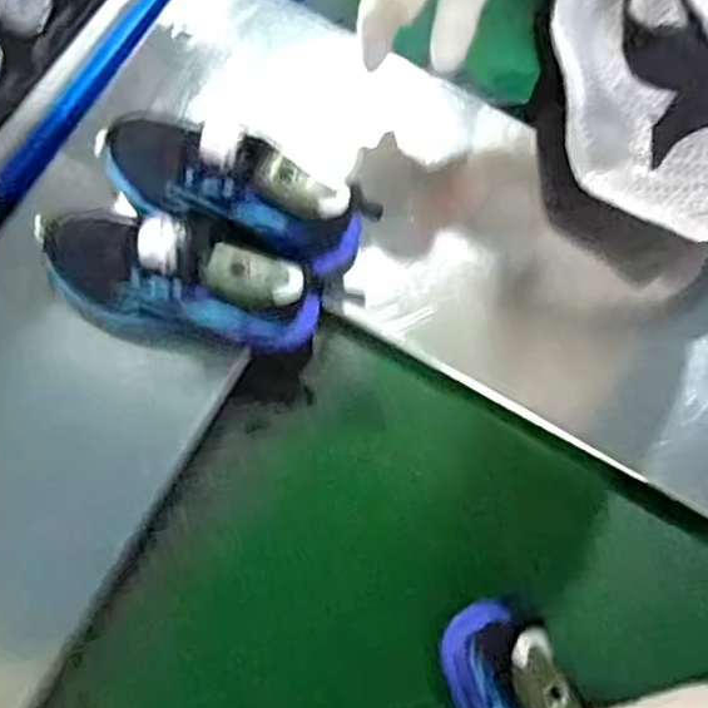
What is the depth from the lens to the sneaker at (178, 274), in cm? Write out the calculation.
Edge pixels: (46, 262), (321, 298)
Real size parallel to the image plane ≈ 21.3 cm
Size in the image = √((321 - 46)² + (298 - 262)²) = 277 px
Focal length ≈ 770 px
Distance = focal length × real size / size in the image = 770 × 21.3 / 277 = 59.2 cm
